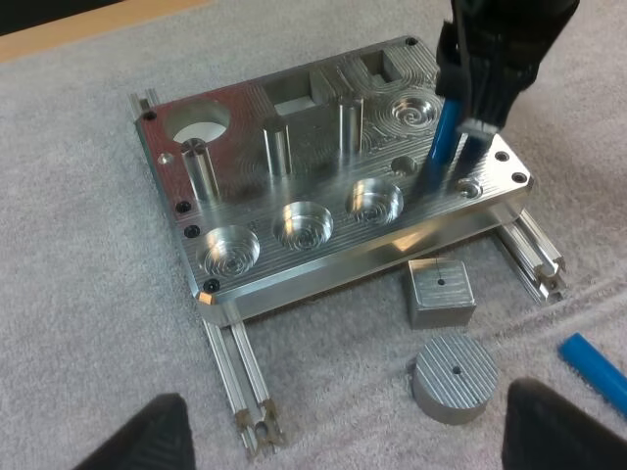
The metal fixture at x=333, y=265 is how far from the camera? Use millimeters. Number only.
390
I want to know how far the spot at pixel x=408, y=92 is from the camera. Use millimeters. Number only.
465
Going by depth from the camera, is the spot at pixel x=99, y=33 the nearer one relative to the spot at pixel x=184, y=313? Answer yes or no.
no
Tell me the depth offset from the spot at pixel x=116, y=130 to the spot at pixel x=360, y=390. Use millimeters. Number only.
-137
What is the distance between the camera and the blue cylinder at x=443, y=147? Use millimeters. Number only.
414
